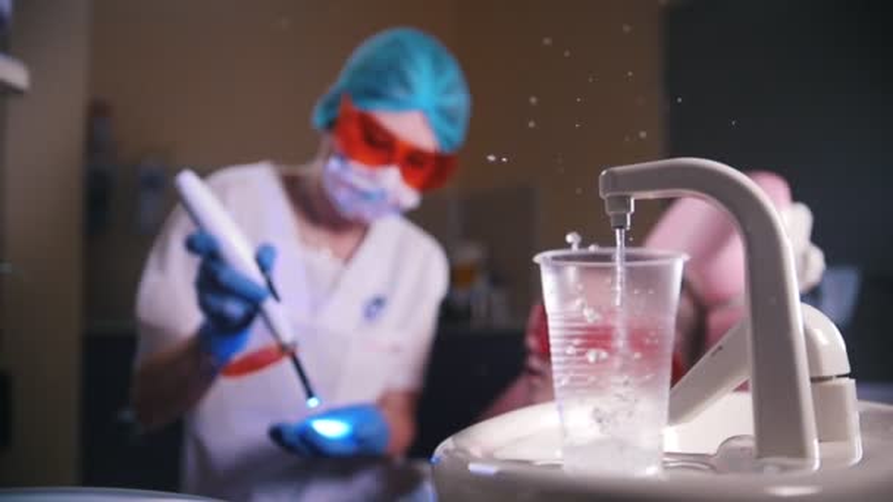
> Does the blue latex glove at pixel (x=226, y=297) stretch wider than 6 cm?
yep
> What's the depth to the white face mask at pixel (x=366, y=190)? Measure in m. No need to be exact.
About 1.66 m.
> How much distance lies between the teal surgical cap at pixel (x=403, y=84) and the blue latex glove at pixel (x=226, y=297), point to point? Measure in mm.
About 353 mm.
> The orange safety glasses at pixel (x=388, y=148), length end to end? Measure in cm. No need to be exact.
16 cm or so.
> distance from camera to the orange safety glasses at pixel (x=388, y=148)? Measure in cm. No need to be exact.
That's 166 cm.
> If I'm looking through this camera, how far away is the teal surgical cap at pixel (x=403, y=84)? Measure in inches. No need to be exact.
Maybe 65 in.
